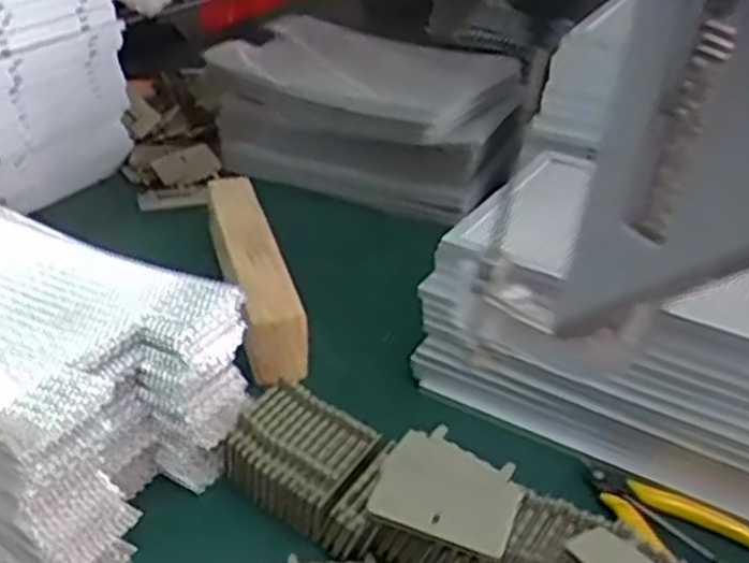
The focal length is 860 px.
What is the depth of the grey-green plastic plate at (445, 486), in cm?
55.1
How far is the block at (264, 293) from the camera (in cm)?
82.7
